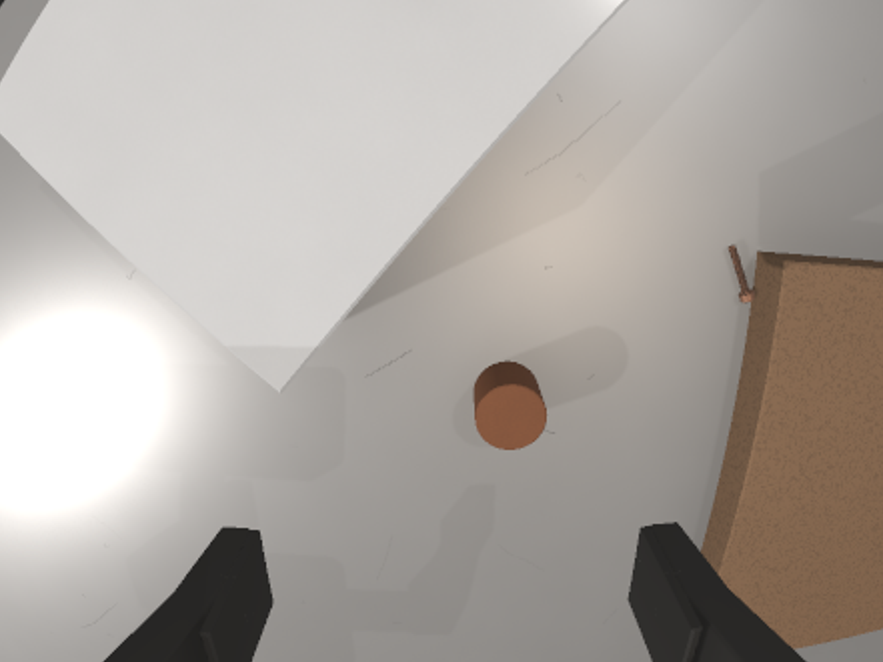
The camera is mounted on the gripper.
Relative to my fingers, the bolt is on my right.
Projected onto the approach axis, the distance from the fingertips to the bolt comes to 9.0 cm.
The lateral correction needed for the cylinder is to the right.
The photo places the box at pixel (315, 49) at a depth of 12.2 cm.
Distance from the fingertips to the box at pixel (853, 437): 16.6 cm.
